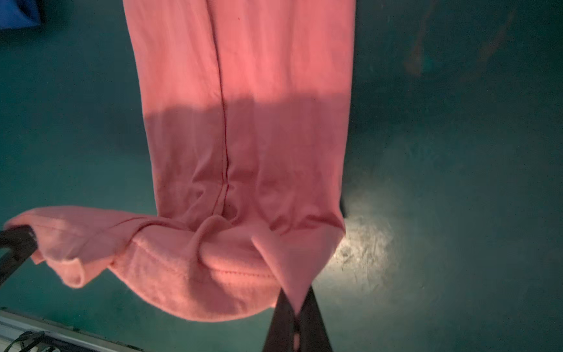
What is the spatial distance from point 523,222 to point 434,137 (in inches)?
3.54

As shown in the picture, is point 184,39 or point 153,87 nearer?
point 184,39

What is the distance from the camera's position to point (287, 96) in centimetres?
19.3

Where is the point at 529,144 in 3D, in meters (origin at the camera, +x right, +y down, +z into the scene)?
(0.184, -0.022, 0.154)

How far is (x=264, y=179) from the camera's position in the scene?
0.690 feet

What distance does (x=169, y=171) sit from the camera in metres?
0.240

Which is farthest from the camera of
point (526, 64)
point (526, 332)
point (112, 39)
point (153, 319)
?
point (153, 319)

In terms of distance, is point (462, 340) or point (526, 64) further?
point (462, 340)

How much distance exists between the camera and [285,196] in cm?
20.7

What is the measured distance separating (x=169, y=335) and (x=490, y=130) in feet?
1.332

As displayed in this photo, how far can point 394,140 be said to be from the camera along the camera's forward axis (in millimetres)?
180

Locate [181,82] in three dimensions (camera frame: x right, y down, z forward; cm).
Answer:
(-9.9, -8.8, 22.0)

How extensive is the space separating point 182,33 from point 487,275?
1.103 ft

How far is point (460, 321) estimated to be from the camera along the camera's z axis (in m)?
0.186

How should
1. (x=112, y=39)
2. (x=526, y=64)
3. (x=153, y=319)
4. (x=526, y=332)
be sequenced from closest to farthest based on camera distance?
(x=526, y=64) → (x=526, y=332) → (x=112, y=39) → (x=153, y=319)

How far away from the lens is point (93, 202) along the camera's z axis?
11.75 inches

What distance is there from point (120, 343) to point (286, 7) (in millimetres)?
461

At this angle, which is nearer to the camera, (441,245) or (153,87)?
(441,245)

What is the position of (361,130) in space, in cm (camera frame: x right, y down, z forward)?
(7.0, -3.7, 18.6)

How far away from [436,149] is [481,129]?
32 mm

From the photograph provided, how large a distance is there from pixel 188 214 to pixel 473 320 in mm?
273

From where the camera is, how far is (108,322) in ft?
1.077

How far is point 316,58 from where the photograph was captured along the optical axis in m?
0.183
